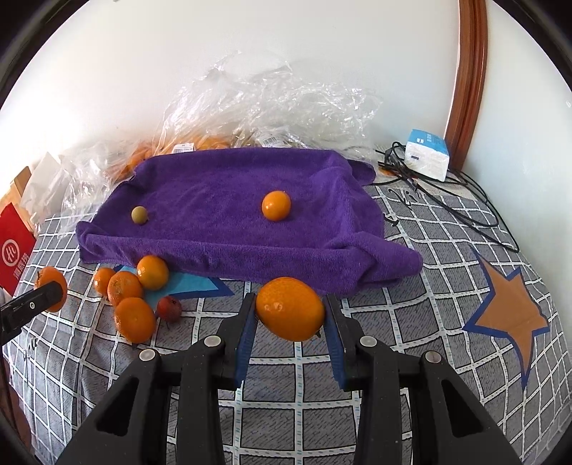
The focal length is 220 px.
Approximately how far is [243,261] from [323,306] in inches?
3.84

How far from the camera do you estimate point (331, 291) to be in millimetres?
181

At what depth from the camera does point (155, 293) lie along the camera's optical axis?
0.602 feet

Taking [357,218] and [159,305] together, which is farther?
[357,218]

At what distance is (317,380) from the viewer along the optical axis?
0.448ft

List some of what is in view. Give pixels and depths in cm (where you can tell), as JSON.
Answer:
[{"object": "small red fruit", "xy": [169, 308], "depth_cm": 15.9}, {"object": "small green-yellow fruit", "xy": [138, 215], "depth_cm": 23.6}, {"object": "purple towel", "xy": [222, 200], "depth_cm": 27.5}, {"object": "small orange", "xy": [276, 205], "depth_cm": 23.2}, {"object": "blue-white box", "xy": [427, 154], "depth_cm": 31.9}, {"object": "red paper bag", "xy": [14, 250]}]

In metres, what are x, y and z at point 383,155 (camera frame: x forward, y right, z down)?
(0.394, 0.190, -0.180)

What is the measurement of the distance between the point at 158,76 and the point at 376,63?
47.7 cm

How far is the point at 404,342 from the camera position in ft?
0.497

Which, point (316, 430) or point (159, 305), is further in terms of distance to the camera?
point (159, 305)

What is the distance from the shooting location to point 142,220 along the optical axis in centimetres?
24.1

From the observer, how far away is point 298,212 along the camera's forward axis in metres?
0.257

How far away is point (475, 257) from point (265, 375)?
272 millimetres

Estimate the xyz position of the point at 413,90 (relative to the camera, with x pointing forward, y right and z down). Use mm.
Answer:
(358, 287, -356)

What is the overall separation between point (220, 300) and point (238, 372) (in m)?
0.129

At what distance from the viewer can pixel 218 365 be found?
0.065 metres

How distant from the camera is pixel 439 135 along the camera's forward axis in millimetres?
429

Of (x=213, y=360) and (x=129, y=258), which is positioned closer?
(x=213, y=360)
